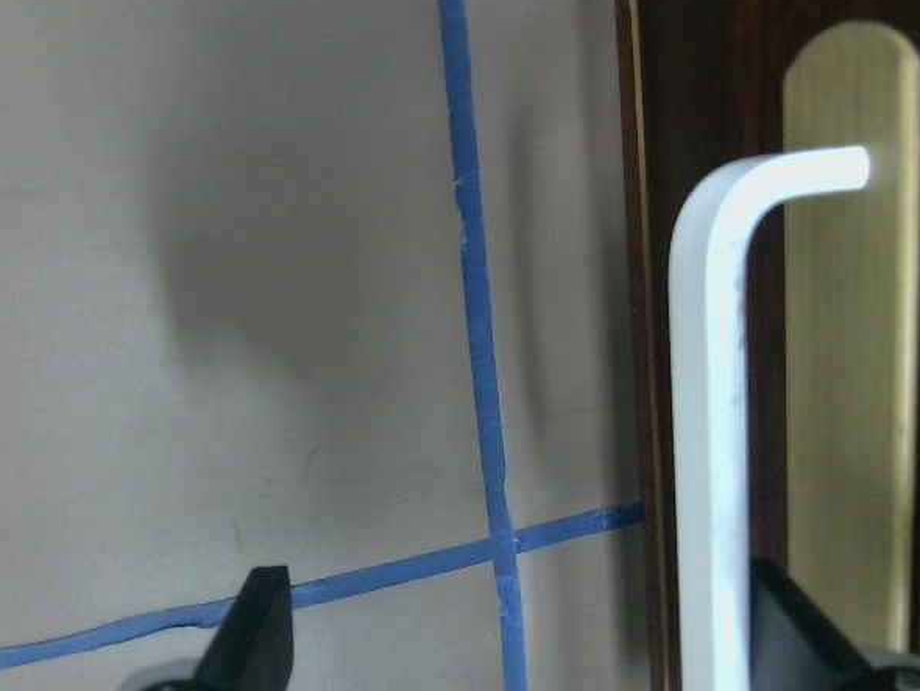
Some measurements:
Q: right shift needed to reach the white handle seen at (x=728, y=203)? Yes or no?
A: yes
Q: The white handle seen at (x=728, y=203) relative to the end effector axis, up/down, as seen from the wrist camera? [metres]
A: 0.082 metres up
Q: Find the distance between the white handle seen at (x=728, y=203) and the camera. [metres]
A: around 0.144 metres
